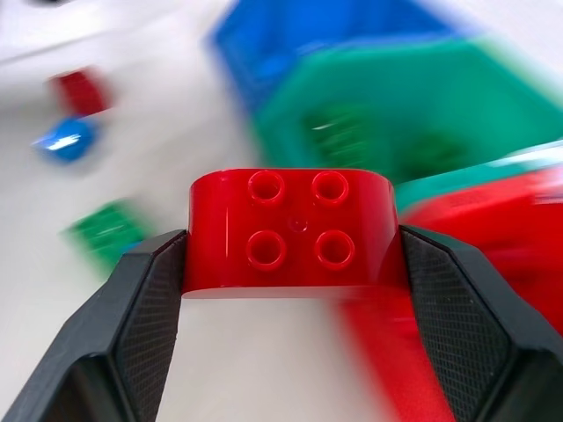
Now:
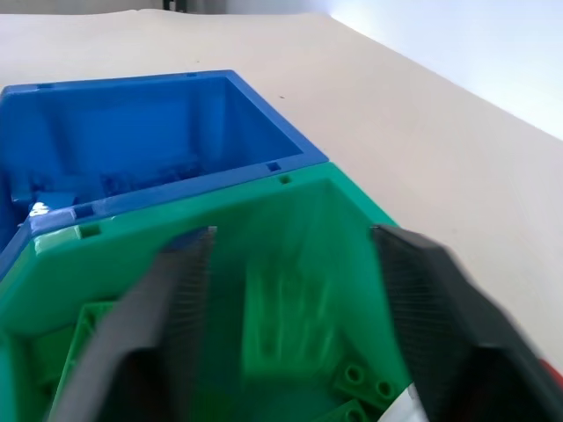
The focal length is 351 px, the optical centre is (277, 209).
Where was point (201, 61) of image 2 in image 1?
out of view
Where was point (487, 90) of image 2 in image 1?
out of view
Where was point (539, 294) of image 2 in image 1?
out of view
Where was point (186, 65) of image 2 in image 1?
out of view
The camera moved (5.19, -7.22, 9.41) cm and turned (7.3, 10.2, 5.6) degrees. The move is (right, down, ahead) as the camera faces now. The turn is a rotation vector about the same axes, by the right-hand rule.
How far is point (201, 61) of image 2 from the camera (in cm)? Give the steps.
Same point in image 1: out of view, so can't triangulate
Depth by eye: about 47.8 cm
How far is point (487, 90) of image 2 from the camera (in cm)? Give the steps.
Same point in image 1: out of view, so can't triangulate
Depth by eye: about 51.6 cm
